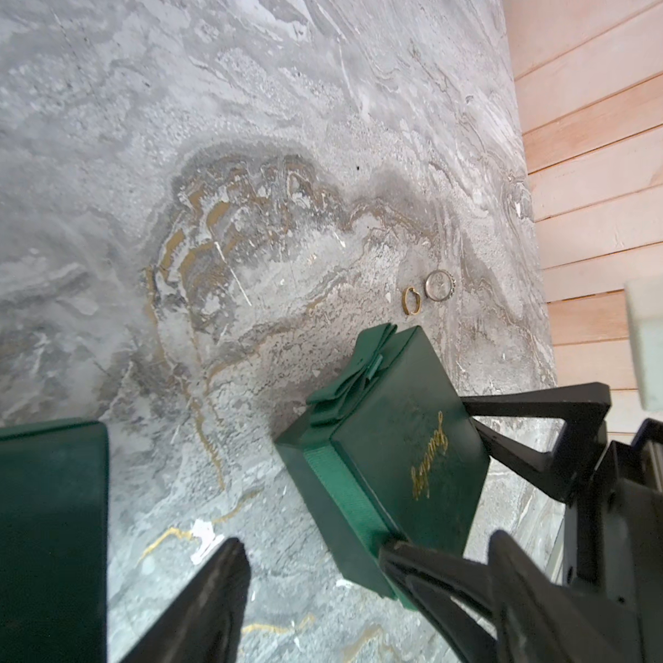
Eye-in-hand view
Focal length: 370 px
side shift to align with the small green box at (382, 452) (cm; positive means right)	+0.6
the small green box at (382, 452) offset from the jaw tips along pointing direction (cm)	5.0
